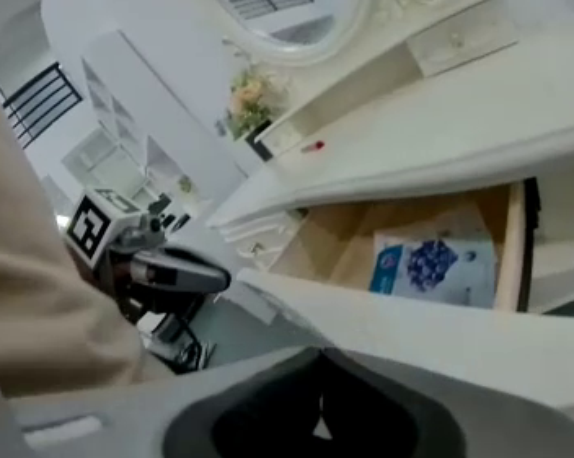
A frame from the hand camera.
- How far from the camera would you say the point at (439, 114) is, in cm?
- Its depth is about 22.3 centimeters.
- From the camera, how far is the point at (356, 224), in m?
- It's about 0.441 meters away.
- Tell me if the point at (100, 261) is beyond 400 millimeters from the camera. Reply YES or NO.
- NO
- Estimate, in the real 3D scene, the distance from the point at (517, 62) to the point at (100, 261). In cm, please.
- Approximately 53.0 centimeters.
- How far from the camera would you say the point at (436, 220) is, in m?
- Roughly 0.297 meters from the viewpoint.
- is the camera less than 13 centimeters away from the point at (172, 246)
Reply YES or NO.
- NO
